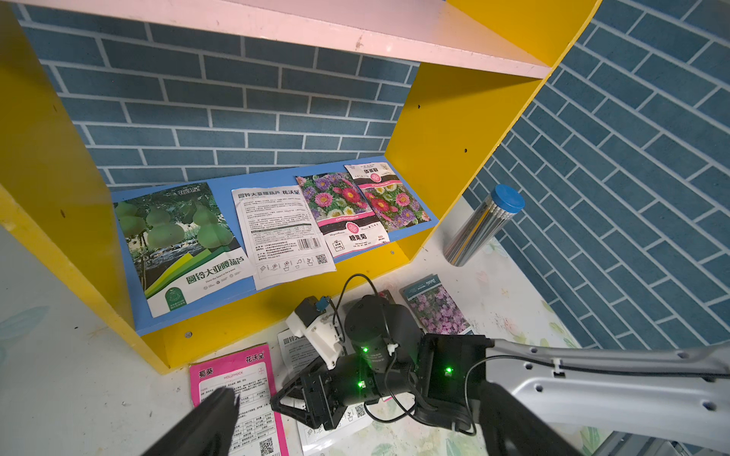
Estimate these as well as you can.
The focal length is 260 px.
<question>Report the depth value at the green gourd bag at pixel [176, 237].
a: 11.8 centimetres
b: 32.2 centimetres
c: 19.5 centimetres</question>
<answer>b</answer>
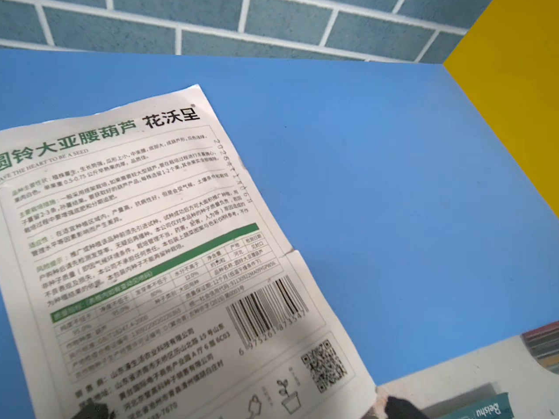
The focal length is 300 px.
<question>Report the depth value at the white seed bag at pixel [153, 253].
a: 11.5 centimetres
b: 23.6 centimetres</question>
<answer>a</answer>
